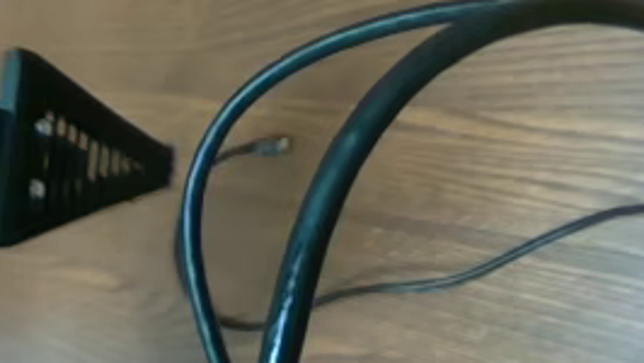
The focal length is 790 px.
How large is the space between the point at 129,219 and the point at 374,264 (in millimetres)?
255

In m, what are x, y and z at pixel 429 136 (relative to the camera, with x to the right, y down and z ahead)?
(0.069, -0.029, 0.515)

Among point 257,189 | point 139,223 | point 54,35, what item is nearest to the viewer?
point 257,189

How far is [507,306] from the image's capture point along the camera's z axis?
18.54 inches

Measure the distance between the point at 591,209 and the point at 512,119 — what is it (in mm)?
73

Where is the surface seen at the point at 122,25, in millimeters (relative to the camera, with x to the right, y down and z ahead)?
(-185, -144, 716)

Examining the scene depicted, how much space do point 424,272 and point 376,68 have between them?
144mm

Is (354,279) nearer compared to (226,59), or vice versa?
(354,279)

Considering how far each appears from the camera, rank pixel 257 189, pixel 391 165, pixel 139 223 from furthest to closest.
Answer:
pixel 139 223
pixel 257 189
pixel 391 165

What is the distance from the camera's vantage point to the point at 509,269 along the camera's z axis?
0.472 metres

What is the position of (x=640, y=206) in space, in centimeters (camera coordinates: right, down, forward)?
(17.1, 1.4, 43.4)

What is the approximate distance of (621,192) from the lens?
0.441m

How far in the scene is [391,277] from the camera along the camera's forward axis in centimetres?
52.0

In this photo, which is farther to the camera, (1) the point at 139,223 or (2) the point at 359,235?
(1) the point at 139,223

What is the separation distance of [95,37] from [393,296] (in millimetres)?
405

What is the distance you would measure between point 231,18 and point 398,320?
0.282 metres

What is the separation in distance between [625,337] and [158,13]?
46.3 centimetres

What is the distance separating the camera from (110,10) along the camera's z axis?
0.731m

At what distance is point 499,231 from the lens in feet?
1.572

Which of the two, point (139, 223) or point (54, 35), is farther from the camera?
point (54, 35)

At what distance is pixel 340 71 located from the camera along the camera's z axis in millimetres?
563

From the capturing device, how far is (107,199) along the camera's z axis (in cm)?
28.4

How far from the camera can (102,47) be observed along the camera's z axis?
0.730m
